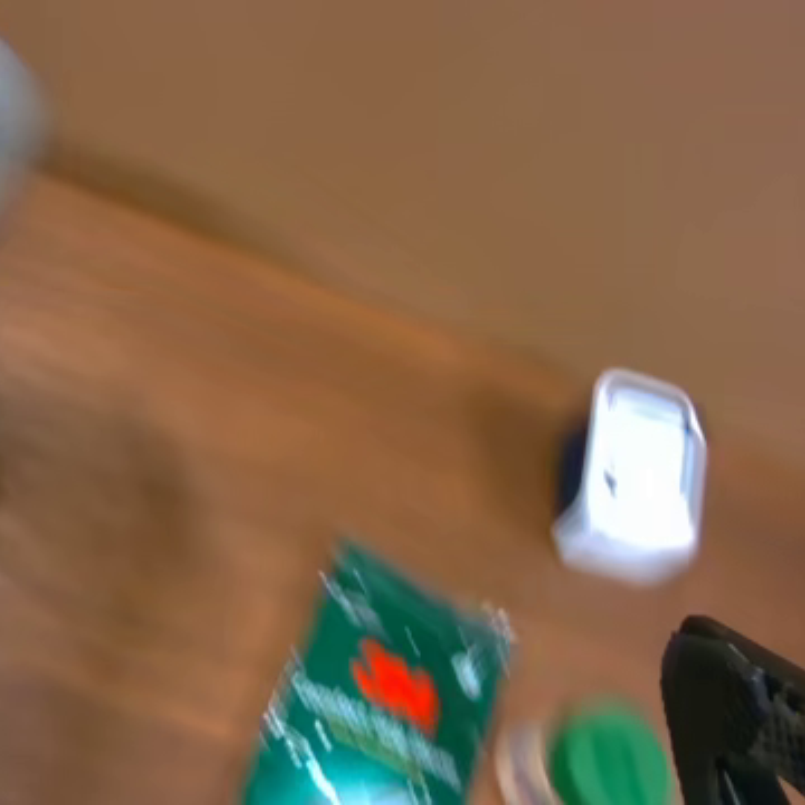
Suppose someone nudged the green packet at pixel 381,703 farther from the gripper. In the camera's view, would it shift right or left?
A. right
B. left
A
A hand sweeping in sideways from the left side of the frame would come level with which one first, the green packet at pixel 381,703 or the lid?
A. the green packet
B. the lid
A
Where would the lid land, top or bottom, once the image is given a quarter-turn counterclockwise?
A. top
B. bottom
A
